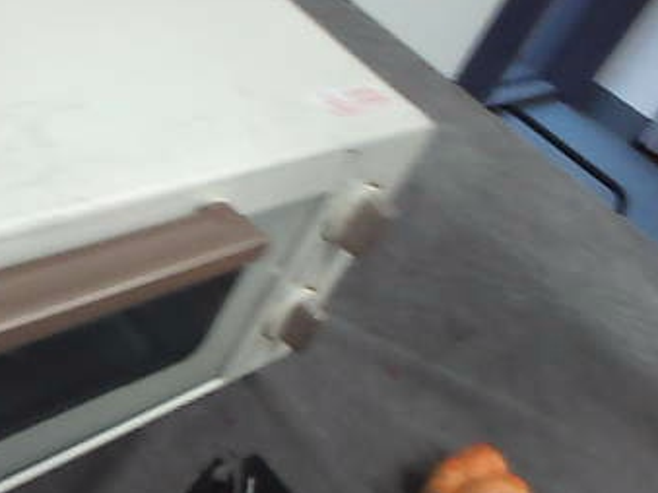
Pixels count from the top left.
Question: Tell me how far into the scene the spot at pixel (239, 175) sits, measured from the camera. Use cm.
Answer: 33.8 cm.

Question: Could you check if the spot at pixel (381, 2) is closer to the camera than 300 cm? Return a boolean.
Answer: True

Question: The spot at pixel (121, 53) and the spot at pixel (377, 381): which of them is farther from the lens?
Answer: The spot at pixel (377, 381).

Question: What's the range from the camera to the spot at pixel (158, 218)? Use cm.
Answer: 31.4 cm.

